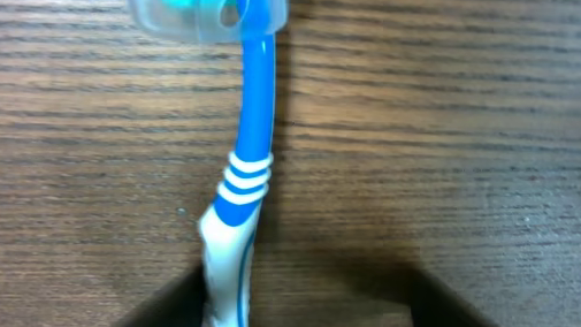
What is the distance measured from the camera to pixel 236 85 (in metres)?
0.07

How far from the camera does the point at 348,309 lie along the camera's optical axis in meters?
0.10

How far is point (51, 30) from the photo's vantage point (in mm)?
70

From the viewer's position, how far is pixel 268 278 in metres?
0.10

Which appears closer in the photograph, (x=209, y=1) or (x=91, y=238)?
(x=209, y=1)

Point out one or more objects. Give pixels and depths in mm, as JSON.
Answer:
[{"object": "blue toothbrush", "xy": [252, 145], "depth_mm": 74}]

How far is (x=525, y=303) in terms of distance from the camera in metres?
0.10

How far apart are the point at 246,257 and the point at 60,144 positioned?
1.83 inches

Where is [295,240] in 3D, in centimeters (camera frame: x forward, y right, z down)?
(9.0, 0.1, 1.8)

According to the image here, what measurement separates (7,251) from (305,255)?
7.3cm

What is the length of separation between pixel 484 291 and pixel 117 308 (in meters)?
0.10

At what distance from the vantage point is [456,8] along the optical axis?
0.214ft

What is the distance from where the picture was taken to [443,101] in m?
0.07

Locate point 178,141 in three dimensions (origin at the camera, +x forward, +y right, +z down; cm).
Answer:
(7.9, -2.3, -0.5)

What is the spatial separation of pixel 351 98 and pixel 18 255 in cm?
8.9

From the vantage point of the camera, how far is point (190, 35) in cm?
6.3
